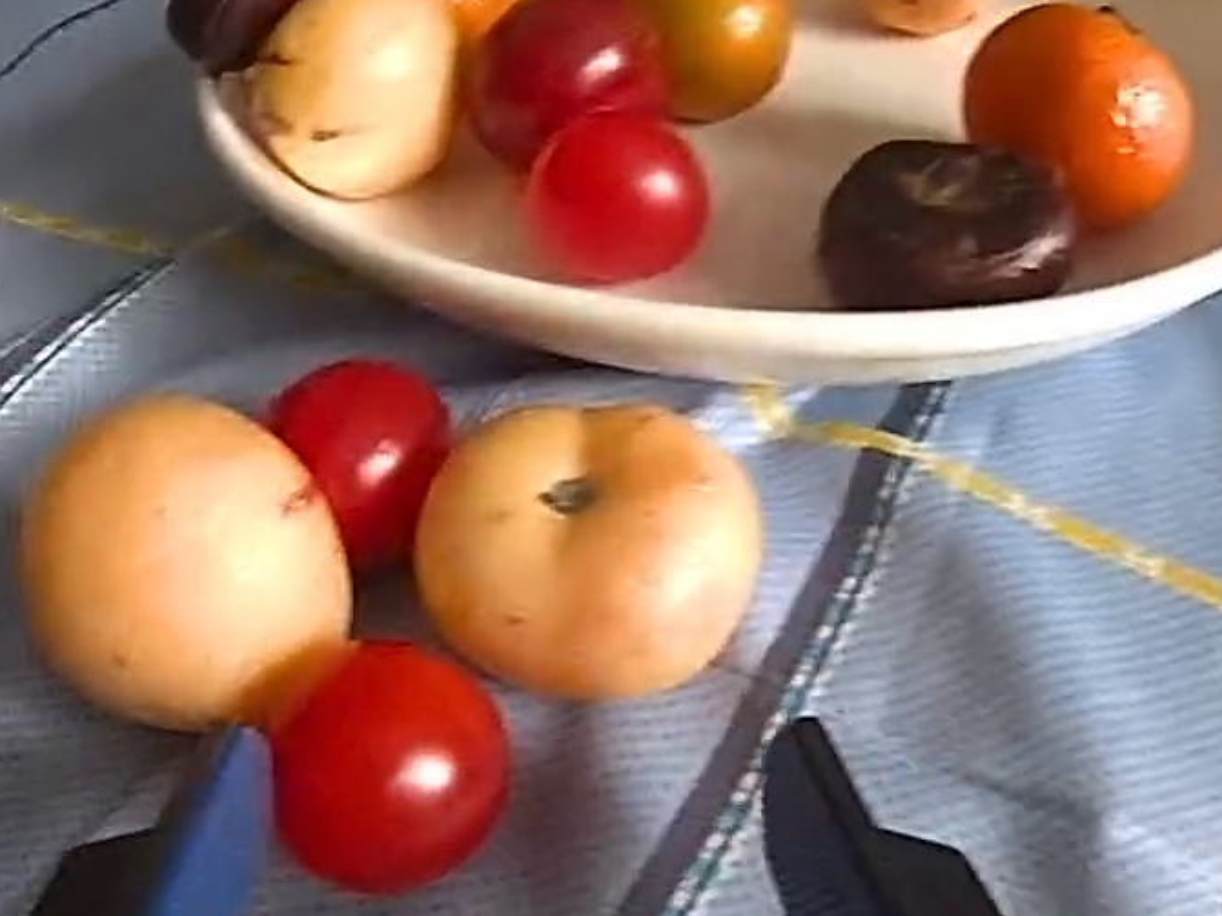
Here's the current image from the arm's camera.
[request] how wide the tomato @ column 392, row 760 is (cm)?
[reply] 3.0 centimetres
[request] Say which is more distant from the camera: the plate or the tomato @ column 392, row 760.
[reply] the plate
